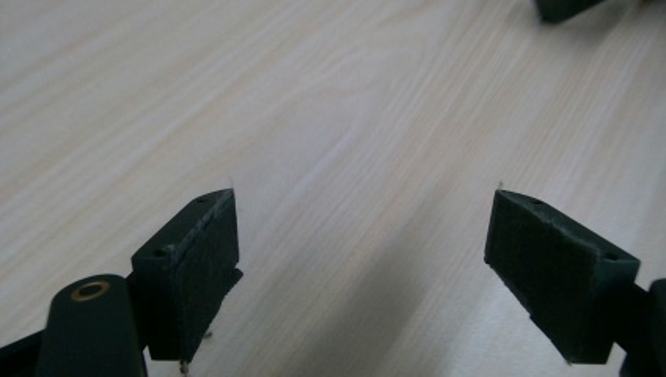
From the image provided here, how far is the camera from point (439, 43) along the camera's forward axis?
0.596 feet

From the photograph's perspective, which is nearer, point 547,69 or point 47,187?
point 47,187

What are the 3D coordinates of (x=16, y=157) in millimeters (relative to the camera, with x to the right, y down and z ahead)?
(-137, -13, 146)

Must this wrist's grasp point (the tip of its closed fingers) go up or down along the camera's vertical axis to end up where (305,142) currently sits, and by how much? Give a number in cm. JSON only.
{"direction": "up", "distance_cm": 2.8}

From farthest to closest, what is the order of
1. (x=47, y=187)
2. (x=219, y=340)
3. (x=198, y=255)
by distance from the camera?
(x=47, y=187)
(x=219, y=340)
(x=198, y=255)

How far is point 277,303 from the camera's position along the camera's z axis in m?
0.125

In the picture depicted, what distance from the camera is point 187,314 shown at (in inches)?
2.70

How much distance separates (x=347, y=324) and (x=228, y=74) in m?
0.128

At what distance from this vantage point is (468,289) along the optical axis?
13.0cm

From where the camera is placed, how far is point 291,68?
0.171 meters

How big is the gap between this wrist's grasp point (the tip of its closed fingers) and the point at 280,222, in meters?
0.040

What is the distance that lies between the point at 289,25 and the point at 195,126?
0.251 ft

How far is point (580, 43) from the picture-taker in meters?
0.185

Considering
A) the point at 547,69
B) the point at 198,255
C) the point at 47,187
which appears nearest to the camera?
the point at 198,255

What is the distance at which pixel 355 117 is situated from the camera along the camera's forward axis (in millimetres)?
160

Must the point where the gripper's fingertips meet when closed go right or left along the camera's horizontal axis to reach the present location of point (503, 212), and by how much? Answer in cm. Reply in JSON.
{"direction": "right", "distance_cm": 3.5}

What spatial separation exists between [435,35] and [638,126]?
4.25 inches

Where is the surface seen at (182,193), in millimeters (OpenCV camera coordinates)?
(-62, 2, 141)

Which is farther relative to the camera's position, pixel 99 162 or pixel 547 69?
pixel 547 69

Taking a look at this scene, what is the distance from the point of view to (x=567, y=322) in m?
0.069

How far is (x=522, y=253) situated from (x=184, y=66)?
16.7 cm

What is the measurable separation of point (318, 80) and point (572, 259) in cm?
13.3

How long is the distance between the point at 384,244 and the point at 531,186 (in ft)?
0.235

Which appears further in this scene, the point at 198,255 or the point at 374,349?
the point at 374,349

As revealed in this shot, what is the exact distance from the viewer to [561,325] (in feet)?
0.232

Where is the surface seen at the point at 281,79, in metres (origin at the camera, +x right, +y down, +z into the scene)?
(-0.025, -0.054, 0.168)

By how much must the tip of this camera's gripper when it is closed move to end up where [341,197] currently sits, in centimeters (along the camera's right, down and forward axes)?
(-0.6, -0.4, 3.0)
